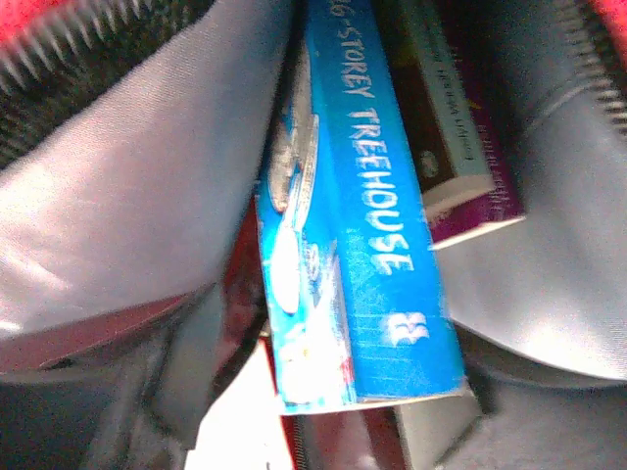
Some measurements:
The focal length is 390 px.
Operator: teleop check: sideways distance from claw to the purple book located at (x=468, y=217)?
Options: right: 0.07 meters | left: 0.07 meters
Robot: right: 0.07 meters
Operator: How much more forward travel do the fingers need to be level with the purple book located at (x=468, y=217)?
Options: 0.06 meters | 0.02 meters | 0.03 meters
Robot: 0.03 meters
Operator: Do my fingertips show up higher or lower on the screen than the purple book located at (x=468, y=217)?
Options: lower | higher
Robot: lower
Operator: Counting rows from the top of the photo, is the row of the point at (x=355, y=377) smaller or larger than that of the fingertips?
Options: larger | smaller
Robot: larger
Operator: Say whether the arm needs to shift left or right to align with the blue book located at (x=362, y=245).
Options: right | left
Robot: right
